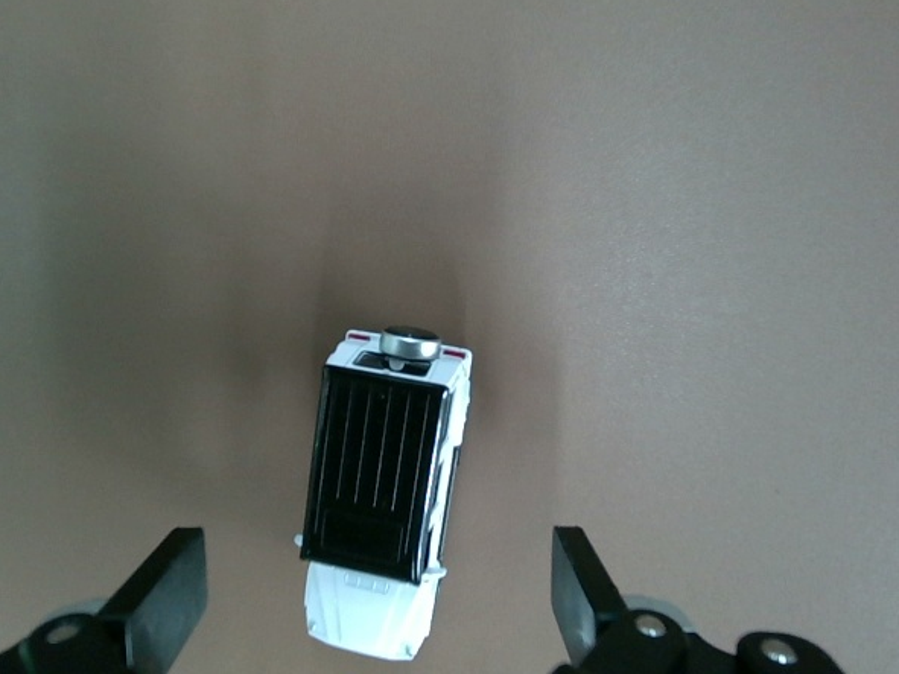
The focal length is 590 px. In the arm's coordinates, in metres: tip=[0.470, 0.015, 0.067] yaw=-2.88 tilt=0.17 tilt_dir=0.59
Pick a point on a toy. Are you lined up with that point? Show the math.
Toy: pixel (382, 499)
Spot straight below the gripper: (400, 491)
Error right in the image ~ -0.006 m
Error up in the image ~ -0.004 m
Image right, in the arm's axes = (cos(yaw), sin(yaw)) = (cos(-2.88), sin(-2.88)) = (-0.966, -0.259)
Image up, in the arm's axes = (-sin(yaw), cos(yaw)) = (0.259, -0.966)
Move = error right * image right + error up * image up = -0.006 * (-0.966, -0.259) + (-0.004) * (0.259, -0.966) = (0.005, 0.005) m
Target = tip + move = (0.470, 0.015) + (0.005, 0.005) = (0.475, 0.020) m
Length of the move = sqrt(0.005**2 + 0.005**2) = 0.007 m
Lined up (within 0.02 m)? 0.007 < 0.02, so yes
